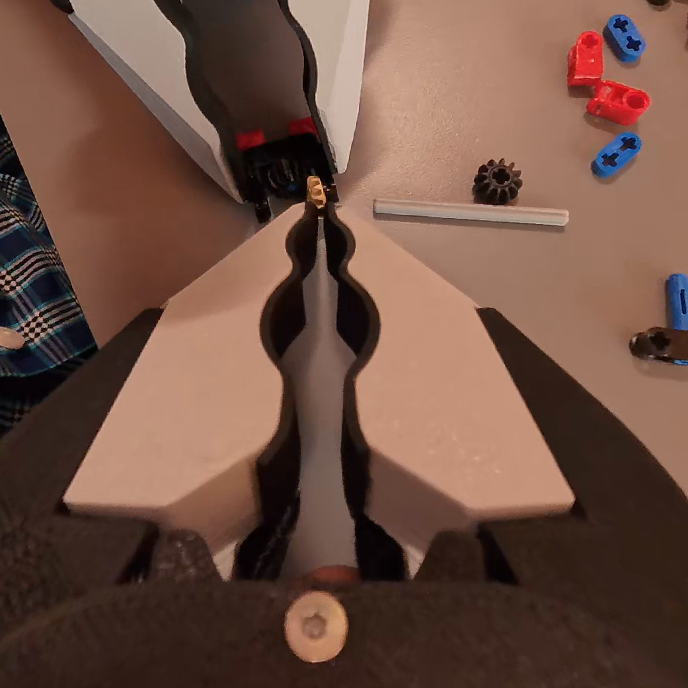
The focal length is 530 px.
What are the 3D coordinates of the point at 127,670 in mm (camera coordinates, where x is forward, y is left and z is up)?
(51, 19, -27)

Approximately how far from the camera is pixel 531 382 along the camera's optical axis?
84mm

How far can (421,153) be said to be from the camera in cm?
15.9

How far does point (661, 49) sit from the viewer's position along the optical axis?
0.16m

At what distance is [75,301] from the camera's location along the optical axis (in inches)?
7.33

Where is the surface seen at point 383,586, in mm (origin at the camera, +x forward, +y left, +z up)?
(58, -4, -23)

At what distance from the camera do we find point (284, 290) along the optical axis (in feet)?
0.33

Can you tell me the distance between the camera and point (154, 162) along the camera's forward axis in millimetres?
162

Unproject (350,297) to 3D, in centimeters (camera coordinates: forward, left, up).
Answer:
(10.4, -0.1, 1.0)

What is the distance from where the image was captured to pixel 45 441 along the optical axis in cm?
7.2

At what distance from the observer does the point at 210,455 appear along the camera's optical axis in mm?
72

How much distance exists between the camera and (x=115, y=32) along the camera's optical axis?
112mm
